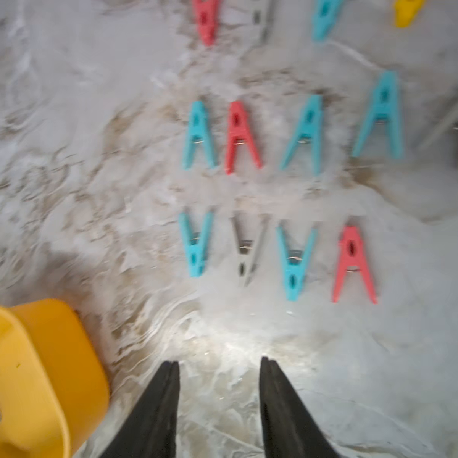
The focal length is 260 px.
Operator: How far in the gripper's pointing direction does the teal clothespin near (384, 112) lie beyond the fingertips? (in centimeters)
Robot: approx. 13.0 centimeters
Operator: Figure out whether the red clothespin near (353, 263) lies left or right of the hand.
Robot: right
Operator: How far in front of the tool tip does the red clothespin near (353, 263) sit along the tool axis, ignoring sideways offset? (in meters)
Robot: approx. 0.096 meters
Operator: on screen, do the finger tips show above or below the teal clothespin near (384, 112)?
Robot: below
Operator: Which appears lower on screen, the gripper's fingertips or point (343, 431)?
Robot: point (343, 431)
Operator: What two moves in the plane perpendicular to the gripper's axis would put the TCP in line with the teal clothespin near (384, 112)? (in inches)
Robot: 4.4 inches to the right, 3.0 inches up
